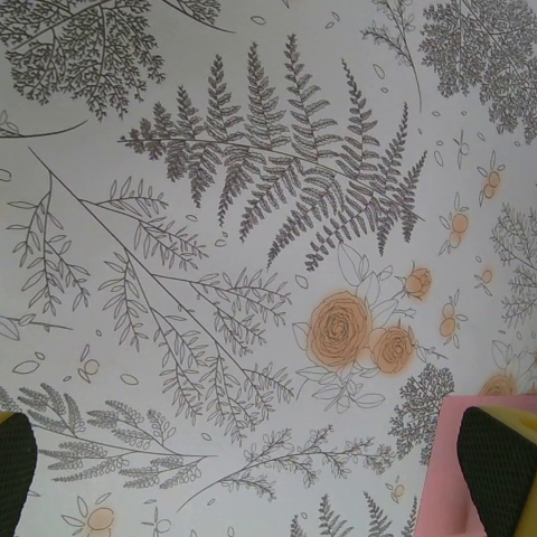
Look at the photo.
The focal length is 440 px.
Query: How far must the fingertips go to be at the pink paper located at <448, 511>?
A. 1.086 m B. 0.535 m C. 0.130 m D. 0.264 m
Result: D
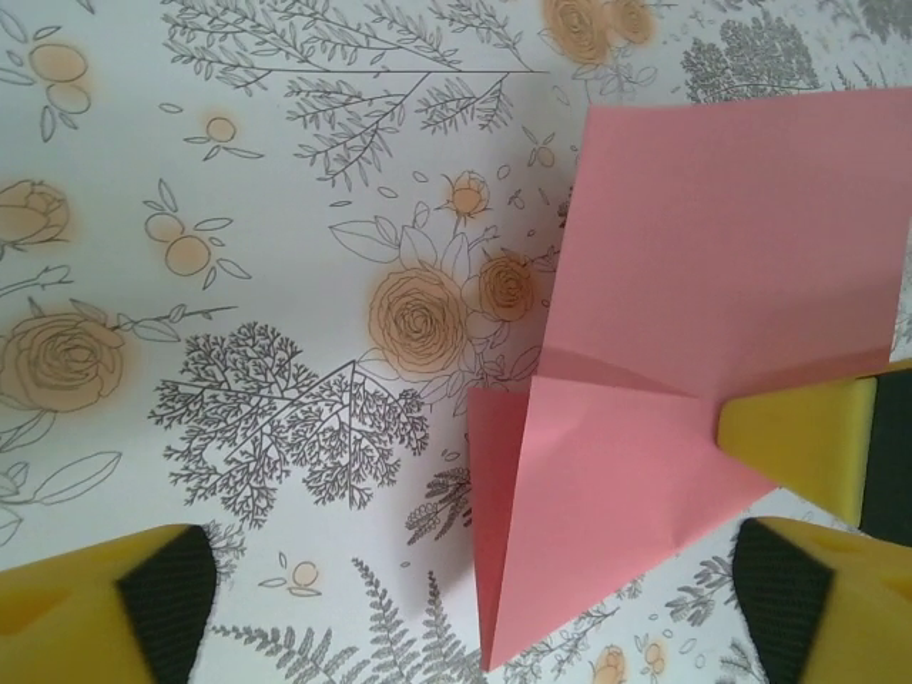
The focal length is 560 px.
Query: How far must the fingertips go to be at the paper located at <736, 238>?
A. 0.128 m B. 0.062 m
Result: A
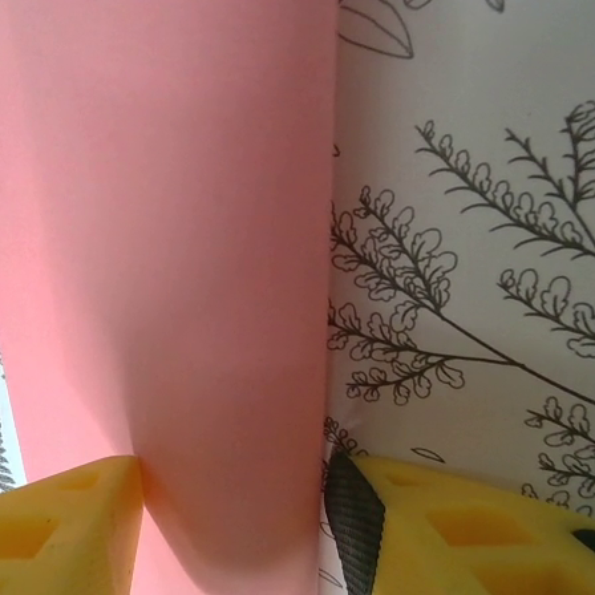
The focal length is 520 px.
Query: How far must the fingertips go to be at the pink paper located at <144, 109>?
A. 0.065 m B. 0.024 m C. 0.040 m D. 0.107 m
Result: A
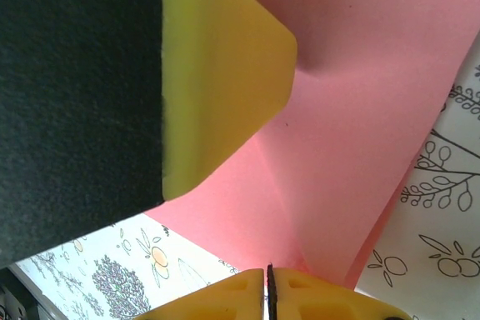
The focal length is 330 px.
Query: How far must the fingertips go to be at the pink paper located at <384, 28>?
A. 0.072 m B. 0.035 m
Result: A
